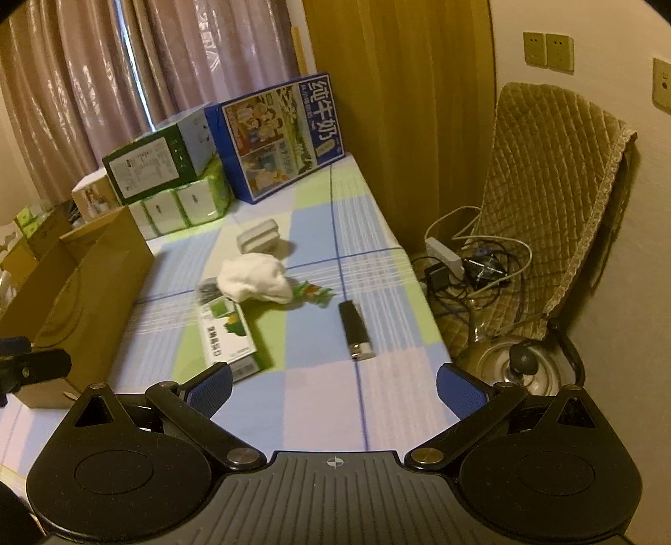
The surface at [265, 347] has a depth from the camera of 35.3 centimetres.
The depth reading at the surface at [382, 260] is 43.2 centimetres.
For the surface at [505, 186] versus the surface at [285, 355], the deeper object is the surface at [505, 186].
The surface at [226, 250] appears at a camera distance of 52.5 centimetres.
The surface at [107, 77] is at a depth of 102.5 centimetres.
